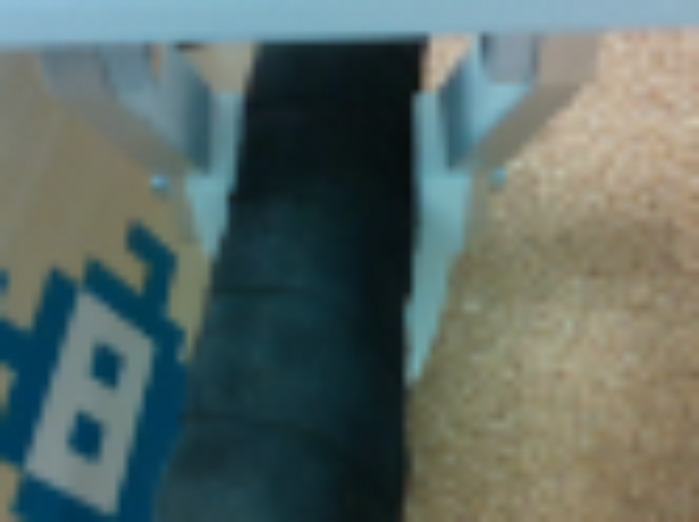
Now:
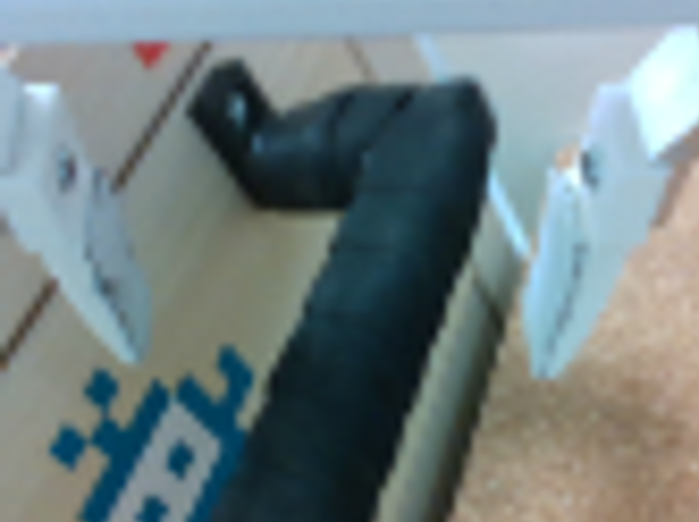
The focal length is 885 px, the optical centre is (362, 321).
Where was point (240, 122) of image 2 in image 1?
out of view
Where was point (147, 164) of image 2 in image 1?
out of view
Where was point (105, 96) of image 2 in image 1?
out of view
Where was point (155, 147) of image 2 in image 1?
out of view
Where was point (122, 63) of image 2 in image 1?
out of view
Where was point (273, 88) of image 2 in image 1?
out of view
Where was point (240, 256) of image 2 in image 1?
out of view
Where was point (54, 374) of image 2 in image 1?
out of view
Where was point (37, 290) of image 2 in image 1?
out of view
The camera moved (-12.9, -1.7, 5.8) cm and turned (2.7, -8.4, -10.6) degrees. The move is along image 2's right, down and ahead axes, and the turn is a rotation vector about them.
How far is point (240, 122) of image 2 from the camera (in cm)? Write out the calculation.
Same point in image 1: out of view, so can't triangulate
Depth by eye ≈ 24.9 cm
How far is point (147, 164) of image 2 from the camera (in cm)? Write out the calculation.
Same point in image 1: out of view, so can't triangulate
Depth by eye ≈ 23.0 cm
